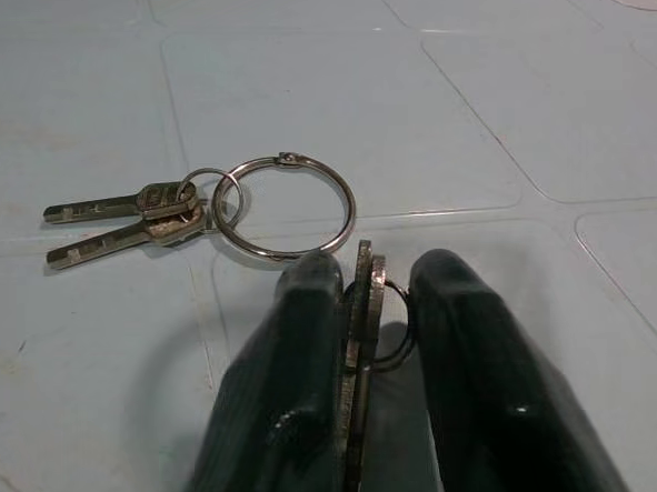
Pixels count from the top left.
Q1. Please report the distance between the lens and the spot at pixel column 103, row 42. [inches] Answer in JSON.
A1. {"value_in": 7.1}

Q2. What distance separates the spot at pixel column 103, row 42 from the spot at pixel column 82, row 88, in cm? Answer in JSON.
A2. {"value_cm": 3.1}

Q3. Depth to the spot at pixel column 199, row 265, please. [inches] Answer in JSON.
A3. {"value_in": 4.8}

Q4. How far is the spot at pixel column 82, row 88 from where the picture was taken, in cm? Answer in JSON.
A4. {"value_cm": 16.1}

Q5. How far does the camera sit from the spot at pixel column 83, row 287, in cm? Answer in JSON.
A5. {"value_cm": 11.5}

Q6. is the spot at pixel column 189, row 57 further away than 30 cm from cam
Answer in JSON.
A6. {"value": false}

